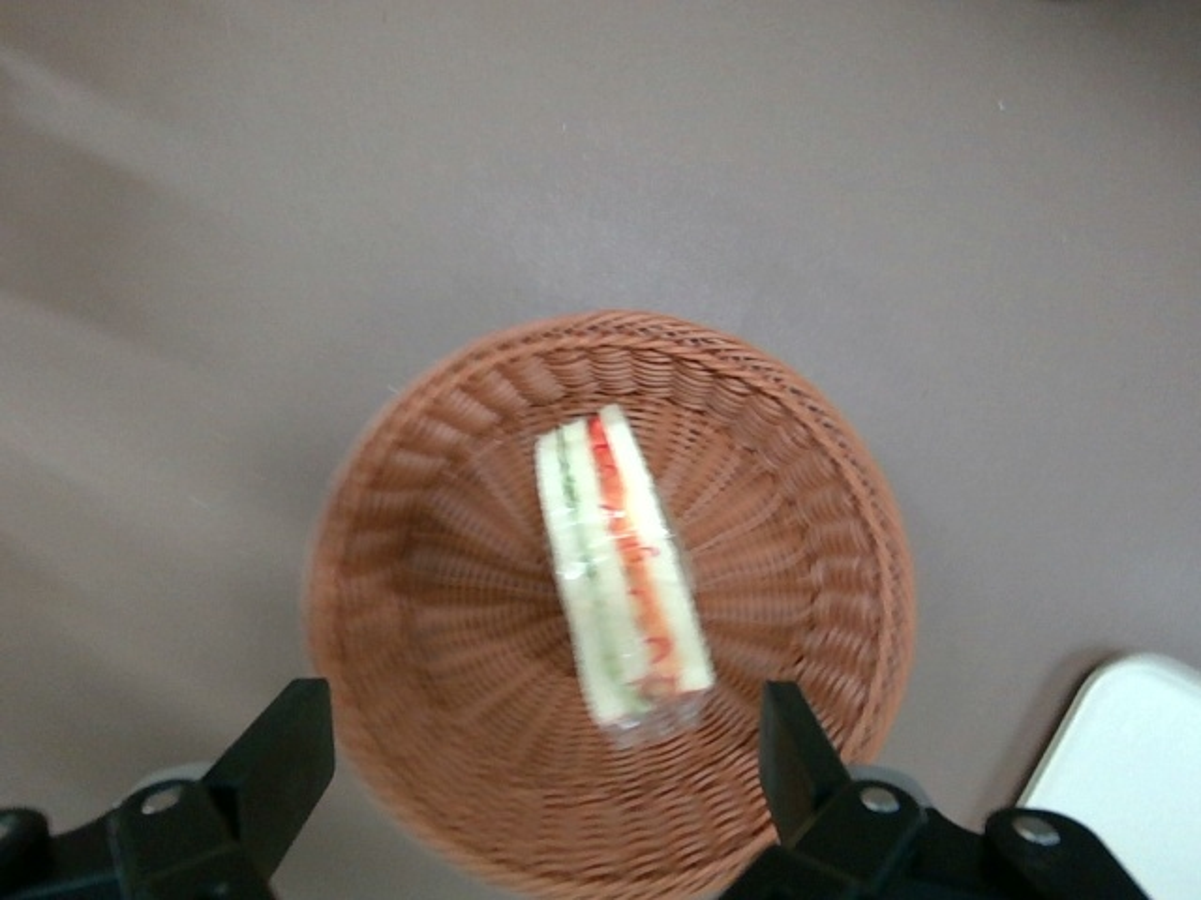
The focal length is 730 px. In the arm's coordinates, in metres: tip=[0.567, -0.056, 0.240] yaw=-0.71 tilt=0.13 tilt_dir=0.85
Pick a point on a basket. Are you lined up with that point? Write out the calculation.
Basket: pixel (432, 563)
Spot straight below the gripper: (575, 569)
Offset right in the picture ≈ -0.080 m
Offset up in the picture ≈ -0.011 m
Picture right, in the arm's axes = (cos(yaw), sin(yaw)) = (cos(-0.71), sin(-0.71)) = (0.758, -0.652)
Picture up, in the arm's axes = (-sin(yaw), cos(yaw)) = (0.652, 0.758)
Move = offset right * picture right + offset up * picture up = -0.080 * (0.758, -0.652) + (-0.011) * (0.652, 0.758) = (-0.068, 0.044) m
Goal = tip + move = (0.567, -0.056) + (-0.068, 0.044) = (0.499, -0.012) m
Distance to move = sqrt((-0.068)^2 + 0.044^2) = 0.081 m
Lined up (within 0.02 m)? 0.081 >= 0.02, so no
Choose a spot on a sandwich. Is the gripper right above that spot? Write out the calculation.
Sandwich: pixel (620, 563)
Spot straight below the gripper: (575, 569)
Offset right in the picture ≈ 0.019 m
Offset up in the picture ≈ 0.003 m
Picture right, in the arm's axes = (cos(yaw), sin(yaw)) = (cos(-0.71), sin(-0.71)) = (0.758, -0.652)
Picture up, in the arm's axes = (-sin(yaw), cos(yaw)) = (0.652, 0.758)
Move = offset right * picture right + offset up * picture up = 0.019 * (0.758, -0.652) + 0.003 * (0.652, 0.758) = (0.016, -0.010) m
Goal = tip + move = (0.567, -0.056) + (0.016, -0.010) = (0.583, -0.066) m
Distance to move = sqrt(0.016^2 + (-0.010)^2) = 0.019 m
Lined up (within 0.02 m)? 0.019 < 0.02, so yes
